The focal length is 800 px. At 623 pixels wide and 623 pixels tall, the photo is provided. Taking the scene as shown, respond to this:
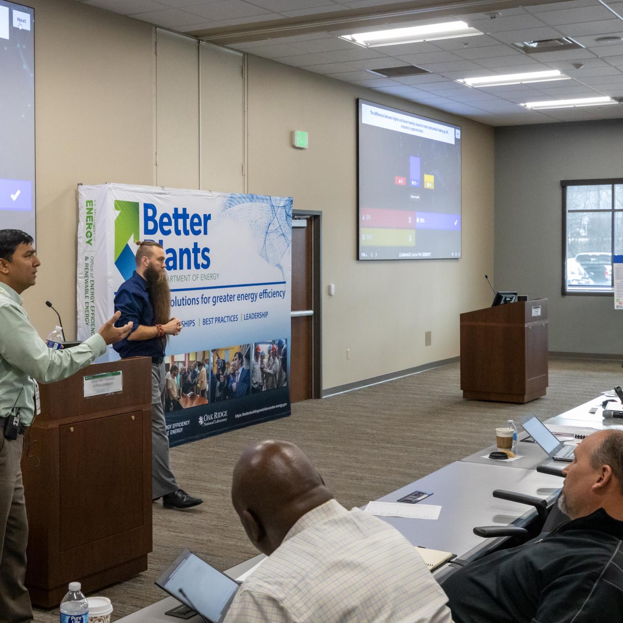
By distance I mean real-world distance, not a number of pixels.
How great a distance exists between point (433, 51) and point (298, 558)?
278 inches

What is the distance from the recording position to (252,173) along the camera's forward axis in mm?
7762

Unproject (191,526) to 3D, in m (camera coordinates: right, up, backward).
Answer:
(-0.69, -1.23, -4.59)

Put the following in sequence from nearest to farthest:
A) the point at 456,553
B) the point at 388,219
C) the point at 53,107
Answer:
the point at 456,553 < the point at 53,107 < the point at 388,219

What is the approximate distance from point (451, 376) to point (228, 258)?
450cm

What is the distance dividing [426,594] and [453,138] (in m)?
10.7

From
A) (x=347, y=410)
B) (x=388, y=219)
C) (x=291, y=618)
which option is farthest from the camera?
(x=388, y=219)

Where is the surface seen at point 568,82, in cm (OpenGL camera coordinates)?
(297, 265, -920)

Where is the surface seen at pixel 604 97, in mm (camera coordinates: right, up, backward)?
(3747, 2735, -10180)

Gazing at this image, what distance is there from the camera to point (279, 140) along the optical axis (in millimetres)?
8117

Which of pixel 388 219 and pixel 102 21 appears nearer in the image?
pixel 102 21

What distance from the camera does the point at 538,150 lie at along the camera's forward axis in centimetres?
1241

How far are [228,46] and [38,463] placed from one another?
5.01 metres

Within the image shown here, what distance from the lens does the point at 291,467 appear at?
139cm

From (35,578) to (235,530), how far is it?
1.37 metres

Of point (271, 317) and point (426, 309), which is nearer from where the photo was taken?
point (271, 317)

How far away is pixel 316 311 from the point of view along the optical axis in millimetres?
8781

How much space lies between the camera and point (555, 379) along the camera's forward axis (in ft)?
32.9

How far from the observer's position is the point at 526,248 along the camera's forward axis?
12.6 meters

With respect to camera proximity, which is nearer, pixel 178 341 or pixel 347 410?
pixel 178 341

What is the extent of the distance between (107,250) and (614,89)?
682cm

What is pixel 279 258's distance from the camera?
7590mm

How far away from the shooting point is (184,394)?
6582 millimetres
